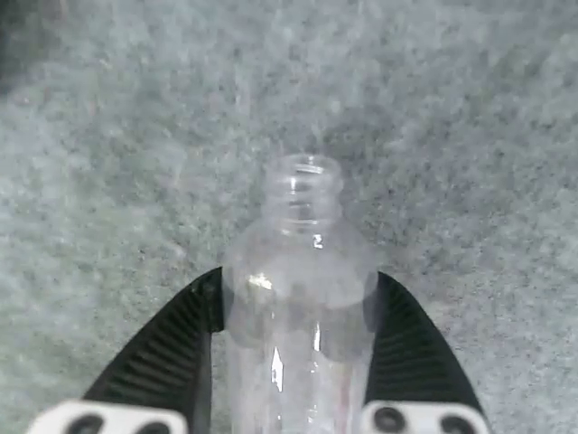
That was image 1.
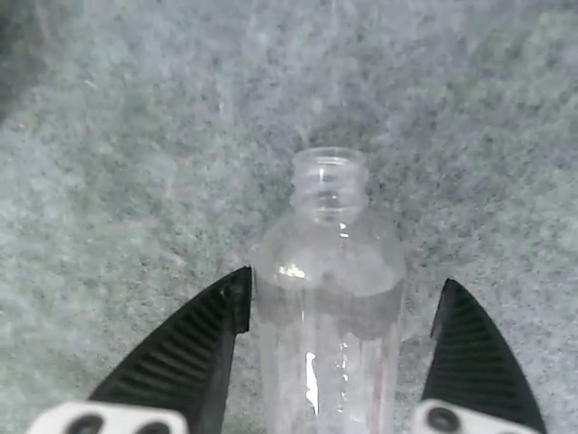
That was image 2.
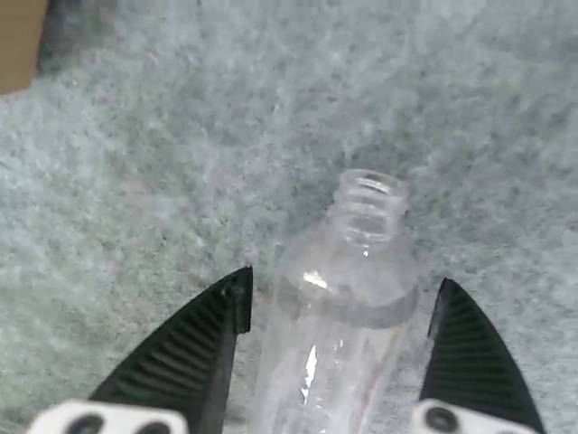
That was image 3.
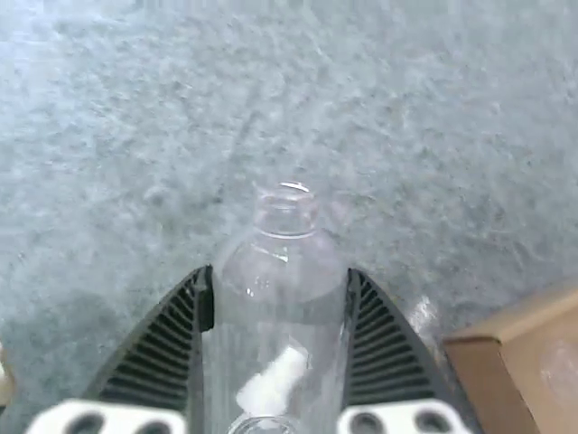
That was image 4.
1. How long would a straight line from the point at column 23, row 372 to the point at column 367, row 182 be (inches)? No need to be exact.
About 8 inches.
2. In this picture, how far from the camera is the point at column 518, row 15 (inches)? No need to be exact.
About 14 inches.
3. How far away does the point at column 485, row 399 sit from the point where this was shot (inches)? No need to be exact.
About 8 inches.
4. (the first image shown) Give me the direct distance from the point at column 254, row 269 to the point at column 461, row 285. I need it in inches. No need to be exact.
About 3 inches.
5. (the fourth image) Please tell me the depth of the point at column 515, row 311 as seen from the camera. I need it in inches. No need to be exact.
About 9 inches.
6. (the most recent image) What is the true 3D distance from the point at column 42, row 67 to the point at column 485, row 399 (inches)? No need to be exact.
About 13 inches.
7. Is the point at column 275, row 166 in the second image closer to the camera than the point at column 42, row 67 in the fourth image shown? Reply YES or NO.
YES.
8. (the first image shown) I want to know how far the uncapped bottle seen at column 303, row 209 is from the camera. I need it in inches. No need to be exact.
About 5 inches.
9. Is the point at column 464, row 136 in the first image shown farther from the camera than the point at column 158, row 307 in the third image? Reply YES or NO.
NO.
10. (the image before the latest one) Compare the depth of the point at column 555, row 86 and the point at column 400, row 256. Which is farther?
The point at column 400, row 256.
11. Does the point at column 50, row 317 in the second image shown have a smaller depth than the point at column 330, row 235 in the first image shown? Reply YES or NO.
NO.
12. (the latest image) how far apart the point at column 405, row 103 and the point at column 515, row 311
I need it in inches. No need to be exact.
About 6 inches.
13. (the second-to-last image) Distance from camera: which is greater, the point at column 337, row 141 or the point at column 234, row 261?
The point at column 234, row 261.
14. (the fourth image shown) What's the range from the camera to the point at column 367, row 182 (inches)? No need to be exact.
About 10 inches.
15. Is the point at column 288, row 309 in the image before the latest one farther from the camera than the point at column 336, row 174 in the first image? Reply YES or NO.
YES.
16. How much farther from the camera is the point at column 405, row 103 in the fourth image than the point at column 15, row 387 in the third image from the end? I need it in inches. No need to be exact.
5 inches.
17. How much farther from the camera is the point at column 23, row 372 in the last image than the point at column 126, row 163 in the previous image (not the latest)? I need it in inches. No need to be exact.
3 inches.
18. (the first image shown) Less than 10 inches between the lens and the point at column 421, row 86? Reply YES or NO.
YES.
